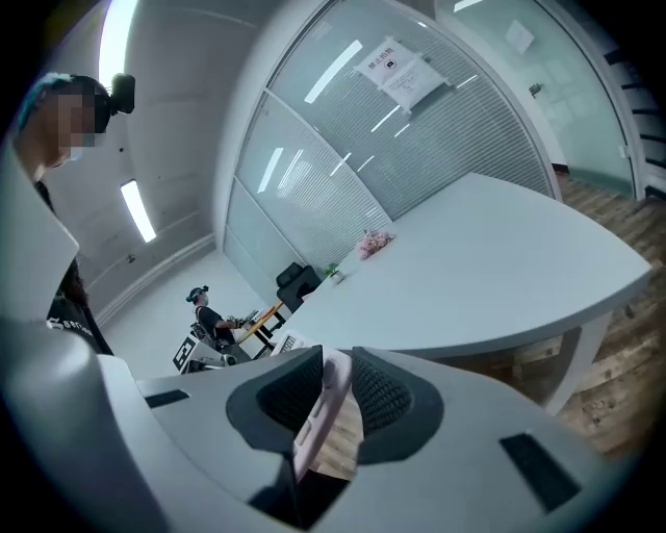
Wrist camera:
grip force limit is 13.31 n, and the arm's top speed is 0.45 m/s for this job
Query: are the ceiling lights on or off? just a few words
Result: they're switched on
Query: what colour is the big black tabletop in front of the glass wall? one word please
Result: white
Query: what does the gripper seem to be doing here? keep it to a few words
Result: gripping a pale pink object
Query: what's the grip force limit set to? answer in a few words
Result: 13.31 n
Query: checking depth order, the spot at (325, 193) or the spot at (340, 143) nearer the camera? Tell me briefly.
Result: The spot at (340, 143) sits closer.
